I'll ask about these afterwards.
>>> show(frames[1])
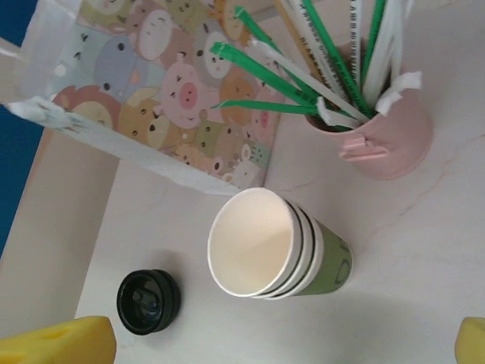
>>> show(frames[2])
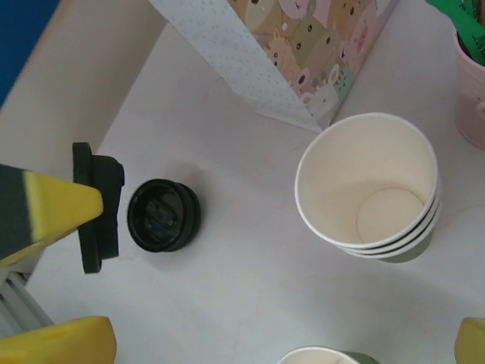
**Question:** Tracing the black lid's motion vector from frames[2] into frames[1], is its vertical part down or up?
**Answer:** down

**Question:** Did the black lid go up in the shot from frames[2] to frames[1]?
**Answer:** no

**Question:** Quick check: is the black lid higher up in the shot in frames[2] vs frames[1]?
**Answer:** yes

